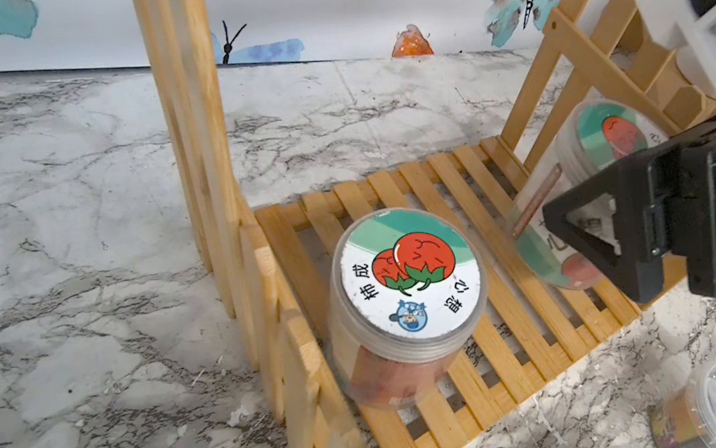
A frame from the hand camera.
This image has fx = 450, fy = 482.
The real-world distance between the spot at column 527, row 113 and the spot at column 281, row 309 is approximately thirty-three centimetres.
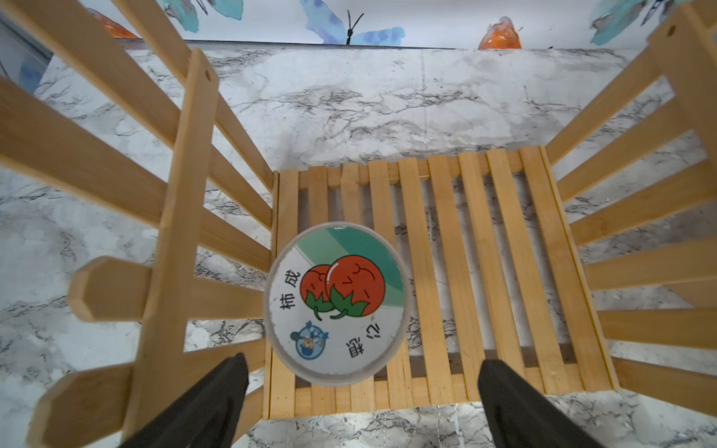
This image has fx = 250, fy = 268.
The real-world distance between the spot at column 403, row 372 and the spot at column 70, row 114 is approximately forty-nine centimetres.
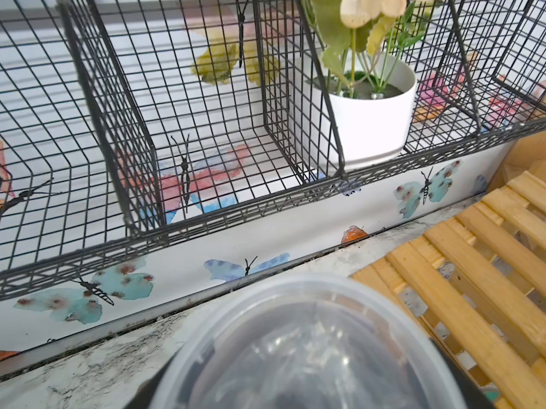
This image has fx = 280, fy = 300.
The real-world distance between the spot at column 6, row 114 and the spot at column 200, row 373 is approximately twenty-six centimetres.
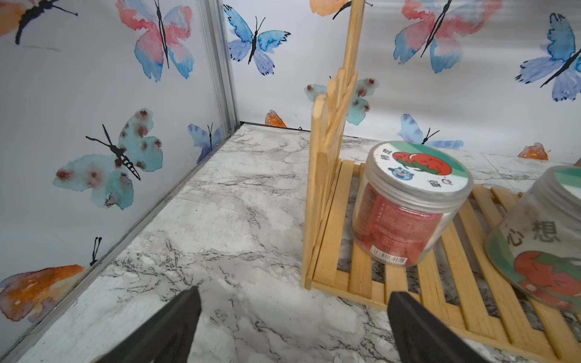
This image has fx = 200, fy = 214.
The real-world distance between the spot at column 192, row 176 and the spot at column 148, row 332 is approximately twenty-nine centimetres.
